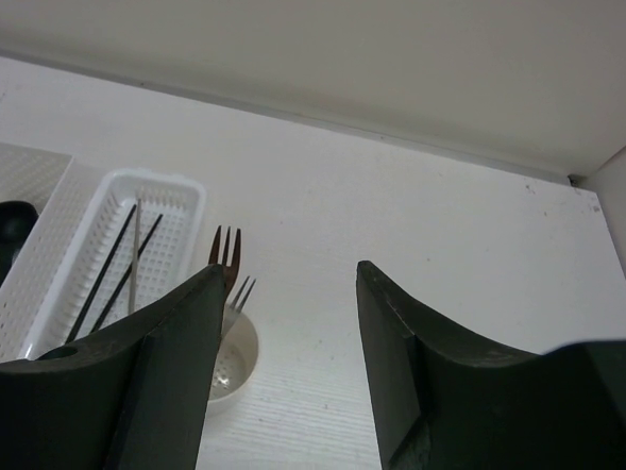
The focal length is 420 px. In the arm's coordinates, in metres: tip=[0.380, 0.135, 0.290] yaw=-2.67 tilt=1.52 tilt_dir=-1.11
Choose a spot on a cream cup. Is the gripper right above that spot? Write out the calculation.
Cream cup: at (230, 362)
Where the gripper would land: (248, 423)
Error right in the picture ≈ -0.021 m
Error up in the picture ≈ 0.048 m
Picture right, in the arm's axes = (cos(yaw), sin(yaw)) = (cos(-2.67), sin(-2.67)) = (-0.891, -0.454)
Picture up, in the arm's axes = (-sin(yaw), cos(yaw)) = (0.454, -0.891)
Move = error right · picture right + error up · picture up = -0.021 · (-0.891, -0.454) + 0.048 · (0.454, -0.891) = (0.041, -0.033) m
Target = tip + move = (0.380, 0.135) + (0.041, -0.033) = (0.421, 0.102) m
Length of the move = √(0.041² + (-0.033)²) = 0.053 m
Lined up (within 0.02 m)? 0.053 ≥ 0.02, so no
